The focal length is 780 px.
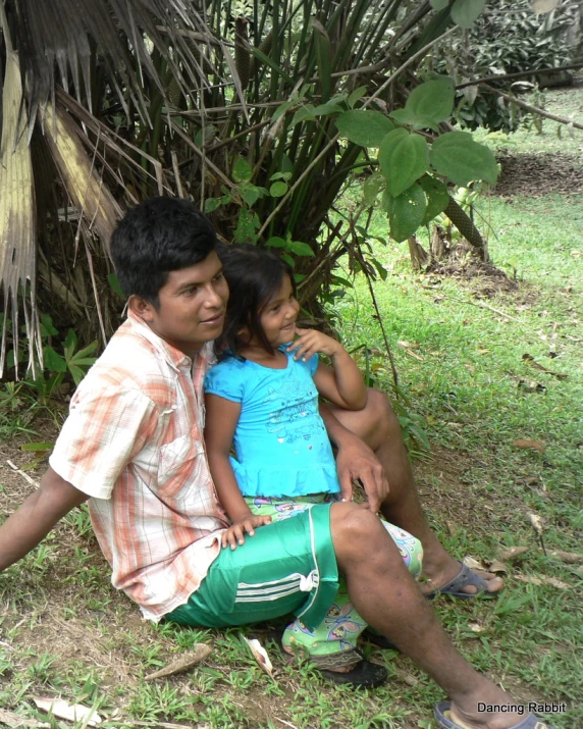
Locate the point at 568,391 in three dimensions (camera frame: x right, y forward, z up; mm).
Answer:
(1474, 4176, -141)

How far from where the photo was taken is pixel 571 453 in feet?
11.3

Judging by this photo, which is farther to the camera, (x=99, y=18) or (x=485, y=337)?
(x=485, y=337)

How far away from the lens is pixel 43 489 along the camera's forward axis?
1711 millimetres

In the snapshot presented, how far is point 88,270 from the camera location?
2803mm

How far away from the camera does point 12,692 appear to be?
170cm

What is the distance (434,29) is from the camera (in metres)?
2.35

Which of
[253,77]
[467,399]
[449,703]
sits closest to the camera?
[449,703]

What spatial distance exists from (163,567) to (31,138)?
1.20 metres

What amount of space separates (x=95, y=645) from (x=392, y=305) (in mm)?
3850

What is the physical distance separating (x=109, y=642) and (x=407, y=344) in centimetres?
310

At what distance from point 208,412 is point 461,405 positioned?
6.98ft

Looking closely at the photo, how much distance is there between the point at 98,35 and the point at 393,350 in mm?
2797

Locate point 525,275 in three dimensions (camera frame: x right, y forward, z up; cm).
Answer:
(185, 620, 70)

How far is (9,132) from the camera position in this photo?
82.5 inches

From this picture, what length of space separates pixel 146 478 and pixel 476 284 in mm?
4596

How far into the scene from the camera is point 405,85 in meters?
2.85

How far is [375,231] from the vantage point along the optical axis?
7.00 m

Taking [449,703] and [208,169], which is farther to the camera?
[208,169]

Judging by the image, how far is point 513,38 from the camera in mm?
8094

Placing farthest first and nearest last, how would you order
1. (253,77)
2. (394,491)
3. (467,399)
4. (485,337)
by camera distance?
(485,337) → (467,399) → (253,77) → (394,491)

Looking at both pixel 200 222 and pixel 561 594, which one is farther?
pixel 561 594

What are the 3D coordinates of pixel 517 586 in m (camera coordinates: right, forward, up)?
(0.71, 2.47, -0.70)
